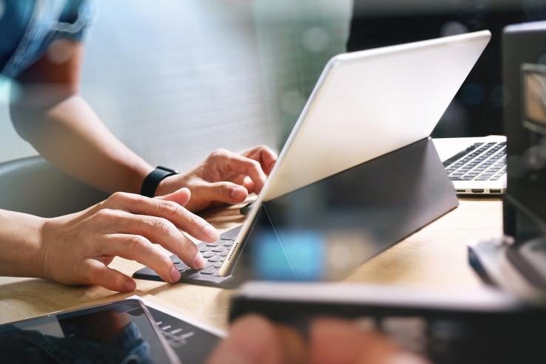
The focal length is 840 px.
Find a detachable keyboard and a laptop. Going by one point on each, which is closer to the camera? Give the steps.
Detachable keyboard: pixel (210, 258), depth ≈ 79.4 cm
Laptop: pixel (353, 128), depth ≈ 66.9 cm
Depths: 66.9 < 79.4
Closer to the camera: laptop
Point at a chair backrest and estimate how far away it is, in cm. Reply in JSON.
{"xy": [33, 189], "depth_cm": 116.0}
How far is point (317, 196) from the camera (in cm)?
68.0
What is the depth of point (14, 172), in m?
1.13
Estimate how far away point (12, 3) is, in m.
0.99
